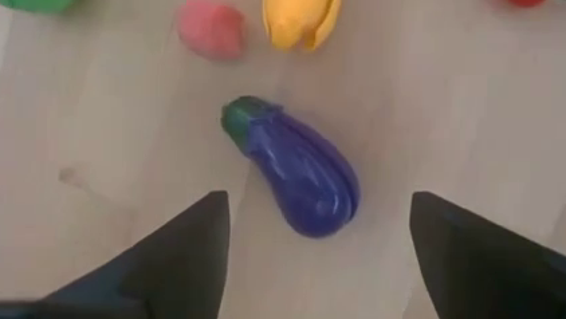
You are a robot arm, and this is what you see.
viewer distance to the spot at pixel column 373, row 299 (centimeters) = 21.8
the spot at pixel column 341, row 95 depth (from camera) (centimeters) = 20.6
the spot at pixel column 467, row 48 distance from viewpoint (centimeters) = 19.8
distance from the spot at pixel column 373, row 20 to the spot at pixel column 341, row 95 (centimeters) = 3.7
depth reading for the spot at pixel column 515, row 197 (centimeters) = 20.6
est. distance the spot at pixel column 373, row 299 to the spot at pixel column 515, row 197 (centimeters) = 8.3
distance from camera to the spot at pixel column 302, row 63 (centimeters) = 20.6
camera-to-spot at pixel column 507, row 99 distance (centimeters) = 20.0
